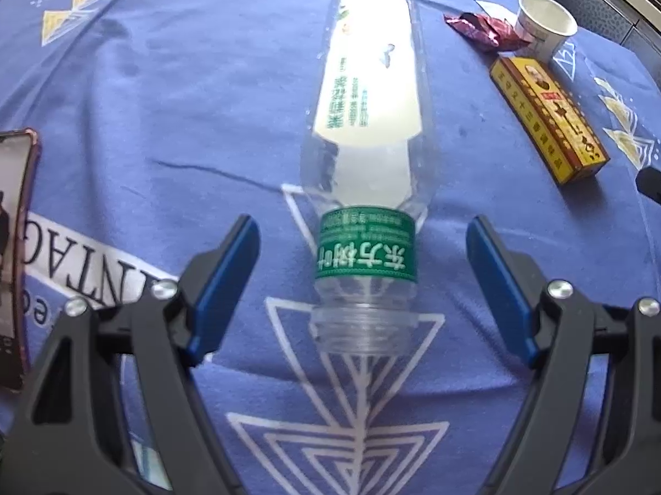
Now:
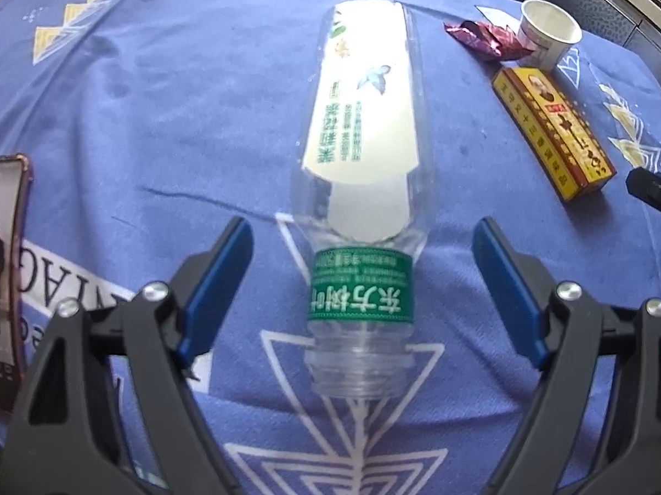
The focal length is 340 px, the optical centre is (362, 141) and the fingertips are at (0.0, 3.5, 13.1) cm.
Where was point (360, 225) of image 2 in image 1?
[367, 187]
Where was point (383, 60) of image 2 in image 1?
[388, 39]
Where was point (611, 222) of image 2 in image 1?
[606, 207]
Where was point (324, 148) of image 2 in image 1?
[333, 115]
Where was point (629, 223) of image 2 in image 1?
[623, 209]
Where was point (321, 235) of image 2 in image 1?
[327, 206]
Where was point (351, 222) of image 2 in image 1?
[359, 184]
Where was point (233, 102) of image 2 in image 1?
[242, 82]
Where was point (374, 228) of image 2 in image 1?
[380, 190]
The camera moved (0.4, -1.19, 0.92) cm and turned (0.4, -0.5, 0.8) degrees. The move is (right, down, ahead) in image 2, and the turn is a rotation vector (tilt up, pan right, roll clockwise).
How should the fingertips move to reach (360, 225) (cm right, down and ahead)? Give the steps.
In image 1: (367, 187)
Lens distortion: small
Without the rotation = (367, 187) rotated by (-0.4, 0.5, -0.8) degrees = (371, 189)
Parallax in y = 189 - 225 = -36 px
Pixels from centre = 189 - 141 = 48 px
Depth = (focal length · move down - pixels from centre · move ahead) / parallax = (340 · (-1.19) - 48 · 0.92) / (-36) = (-404.6 - 44.16) / (-36) = -448.76 / (-36) = 12.5 cm
Right of the camera = (x - centre x) · depth / focal length = (360 - 362) · 12.5 / 340 = -0.1 cm
Down from the camera = (y - centre y) · depth / focal length = (225 - 141) · 12.5 / 340 = 3.1 cm
Offset = (right, down, depth) - fingertips = (-0.1, 3.1, 12.5) - (0.0, 3.5, 13.1) = (-0.1, -0.4, -0.6) cm
Is that point where the fingertips would close? yes
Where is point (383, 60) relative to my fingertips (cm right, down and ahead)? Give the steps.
In image 1: (388, 39)
Lens distortion: too large to triangulate
Estimated depth ≈ 15.7 cm
Right of the camera = (x - centre x) · depth / focal length = (383 - 362) · 15.7 / 340 = 1.0 cm
Down from the camera = (y - centre y) · depth / focal length = (60 - 141) · 15.7 / 340 = -3.7 cm
Offset = (right, down, depth) - fingertips = (1.0, -3.7, 15.7) - (0.0, 3.5, 13.1) = (1.0, -7.2, 2.6) cm
Is that point where the fingertips would close? no
